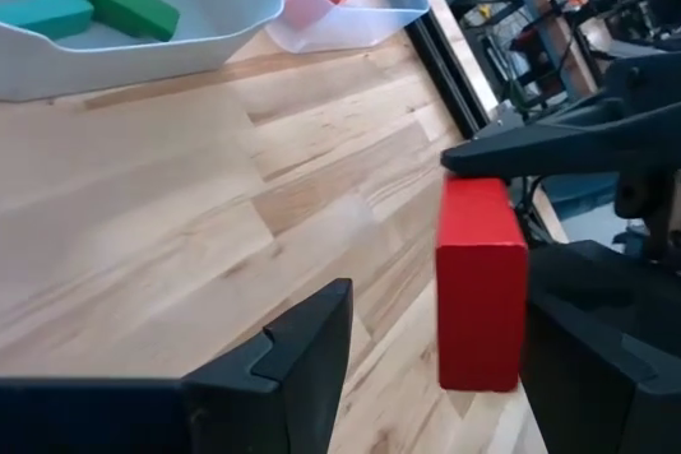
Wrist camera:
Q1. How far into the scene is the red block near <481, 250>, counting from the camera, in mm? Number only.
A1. 80

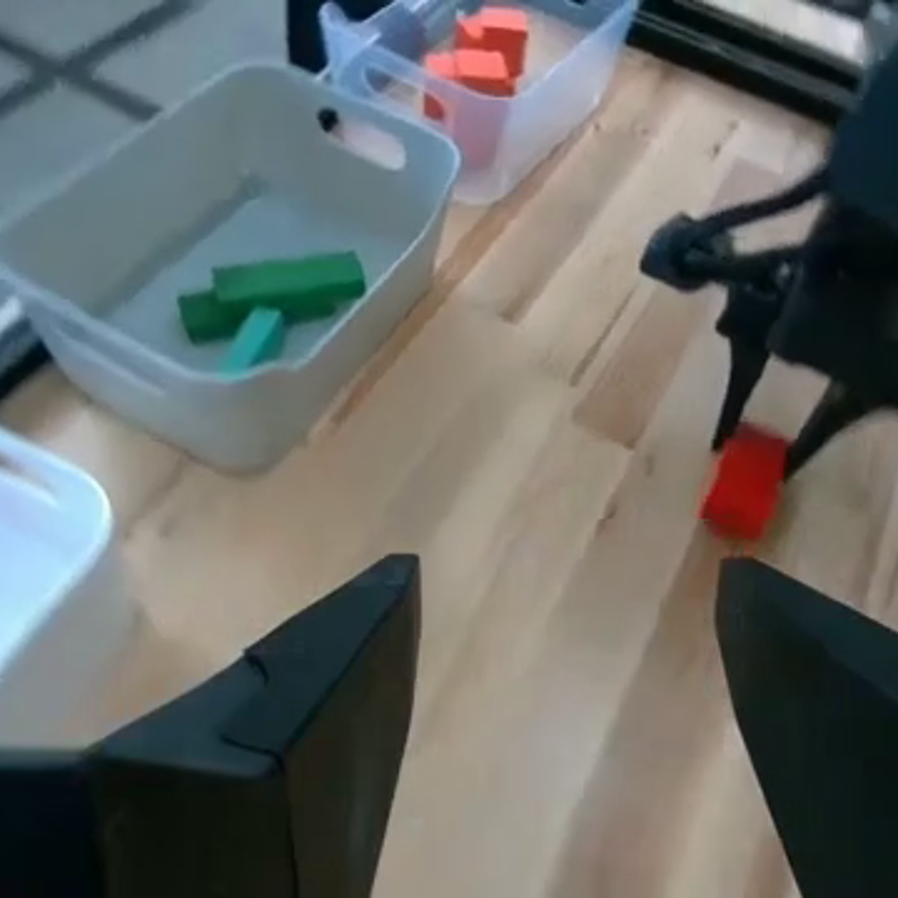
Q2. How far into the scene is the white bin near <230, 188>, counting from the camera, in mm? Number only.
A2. 466

